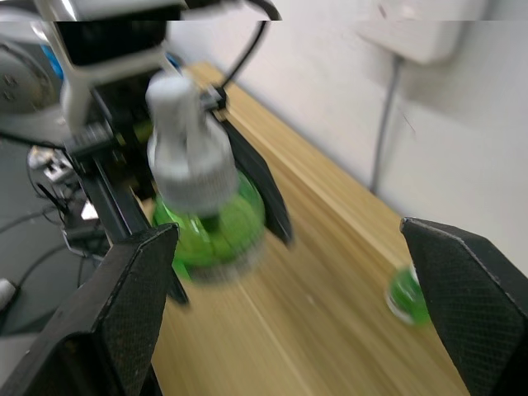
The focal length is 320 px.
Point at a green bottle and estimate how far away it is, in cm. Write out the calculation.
Position in the image: (406, 301)
Endpoints: (397, 273), (413, 324)
Apparent size = sqrt((413 - 397)^2 + (324 - 273)^2) = 53 px
Real size ≈ 4.4 cm
Distance from the camera = focal length * real size / apparent size = 320 * 4.4 / 53 = 26.6 cm
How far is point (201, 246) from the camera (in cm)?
12.5
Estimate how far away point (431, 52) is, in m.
0.23
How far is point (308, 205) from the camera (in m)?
0.37
